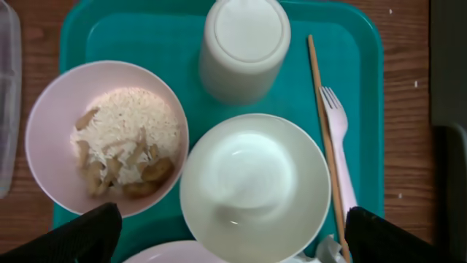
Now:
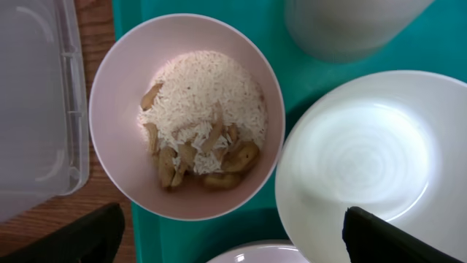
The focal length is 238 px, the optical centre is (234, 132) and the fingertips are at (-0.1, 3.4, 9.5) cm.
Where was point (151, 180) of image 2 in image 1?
[79, 189]
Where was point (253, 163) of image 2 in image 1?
[167, 175]
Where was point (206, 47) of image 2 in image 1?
[137, 86]
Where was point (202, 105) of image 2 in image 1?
[130, 128]
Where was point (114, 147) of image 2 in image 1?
[47, 160]
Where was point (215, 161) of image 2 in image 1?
[137, 172]
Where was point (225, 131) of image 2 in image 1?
[146, 150]
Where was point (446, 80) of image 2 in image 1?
[289, 124]
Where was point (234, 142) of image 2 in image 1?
[154, 158]
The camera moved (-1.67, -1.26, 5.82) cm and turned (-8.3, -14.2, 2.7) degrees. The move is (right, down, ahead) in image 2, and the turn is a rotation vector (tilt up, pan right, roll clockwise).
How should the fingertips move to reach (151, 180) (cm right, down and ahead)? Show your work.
Match in image 1: (79, 189)
Lens distortion: small
Without the rotation = (79, 189) rotated by (8.3, 14.2, -2.7) degrees = (157, 154)
Shift in y = 154 − 180 = -26 px
Pixels from centre = 154 − 132 = 22 px
Depth = (focal length × move down − pixels from centre × move ahead) / shift = (238 × (-1.26) − 22 × 5.82) / (-26) = (-299.88 − 128.04) / (-26) = -427.92 / (-26) = 16.5 cm
Right of the camera = (x − centre x) × depth / focal length = (151 − 234) × 16.5 / 238 = -5.8 cm
Down from the camera = (y − centre y) × depth / focal length = (180 − 132) × 16.5 / 238 = 3.3 cm
Offset = (right, down, depth) − fingertips = (-5.8, 3.3, 16.5) − (-0.1, 3.4, 9.5) = (-5.7, -0.1, 7.0) cm
Between the fingers? no
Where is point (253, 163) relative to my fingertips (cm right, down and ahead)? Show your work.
Match in image 1: (167, 175)
Lens distortion: small
Without the rotation = (167, 175) rotated by (8.3, 14.2, -2.7) degrees = (229, 141)
Shift in x = 229 − 253 = -24 px
Pixels from centre = 229 − 234 = -5 px
Depth = (focal length × move right − pixels from centre × move ahead) / shift = (238 × (-1.67) − (-5) × 5.82) / (-24) = (-397.46 − (-29.1)) / (-24) = -368.36 / (-24) = 15.3 cm
Right of the camera = (x − centre x) × depth / focal length = (253 − 234) × 15.3 / 238 = 1.2 cm
Down from the camera = (y − centre y) × depth / focal length = (163 − 132) × 15.3 / 238 = 2.0 cm
Offset = (right, down, depth) − fingertips = (1.2, 2.0, 15.3) − (-0.1, 3.4, 9.5) = (1.3, -1.4, 5.8) cm
Between the fingers? no
